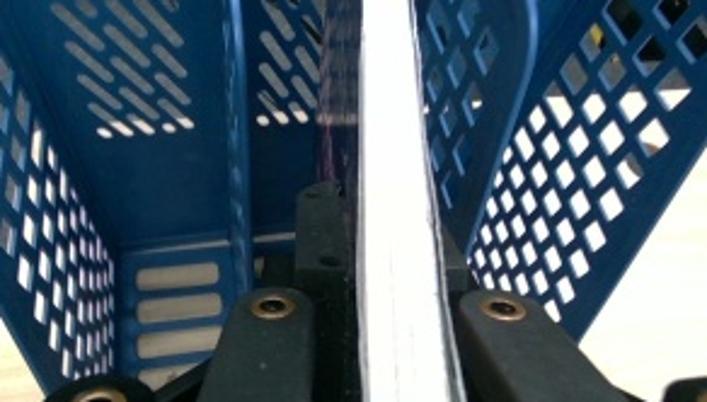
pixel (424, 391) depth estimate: 61 millimeters
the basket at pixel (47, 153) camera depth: 226 millimeters
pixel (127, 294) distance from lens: 359 millimeters
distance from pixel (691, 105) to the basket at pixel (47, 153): 264 millimeters
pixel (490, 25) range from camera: 173 millimeters
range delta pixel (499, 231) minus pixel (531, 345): 306 millimeters
